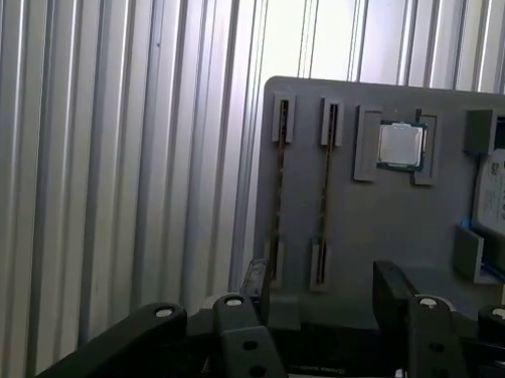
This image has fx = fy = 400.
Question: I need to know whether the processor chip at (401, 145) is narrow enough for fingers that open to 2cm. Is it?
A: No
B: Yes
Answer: A: No

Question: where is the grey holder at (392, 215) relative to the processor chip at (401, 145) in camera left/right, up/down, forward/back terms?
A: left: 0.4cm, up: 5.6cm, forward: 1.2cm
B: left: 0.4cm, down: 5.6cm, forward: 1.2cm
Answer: B: left: 0.4cm, down: 5.6cm, forward: 1.2cm

